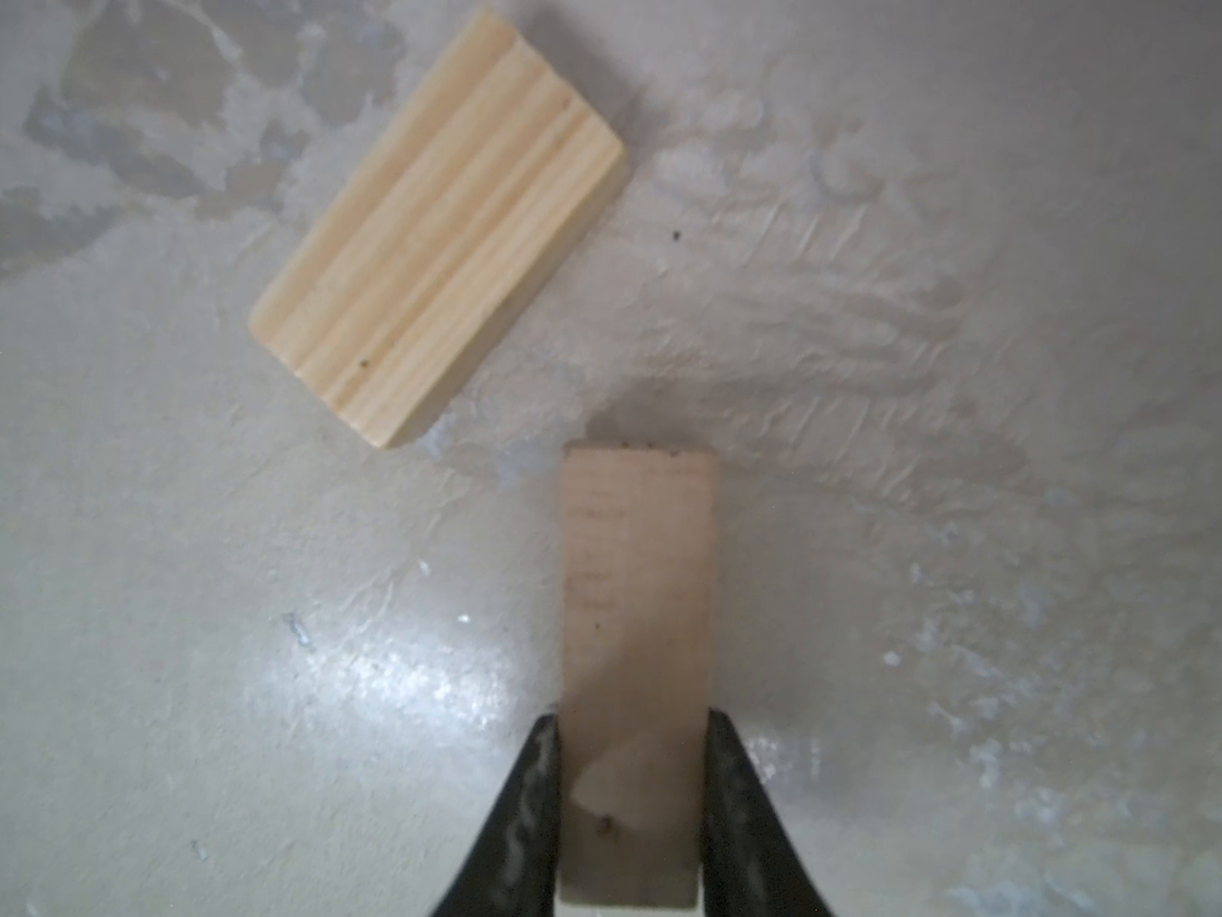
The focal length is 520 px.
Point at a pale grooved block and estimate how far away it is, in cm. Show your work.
Location: (492, 171)
Edge pixels: (314, 391), (563, 81)
Size in the image = √((563 - 314)² + (391 - 81)²) = 398 px
True size ≈ 5.9 cm
Distance = focal length × true size / size in the image = 520 × 5.9 / 398 = 7.7 cm
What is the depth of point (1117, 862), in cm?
10.5
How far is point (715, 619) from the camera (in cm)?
10.1
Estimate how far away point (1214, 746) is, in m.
0.101
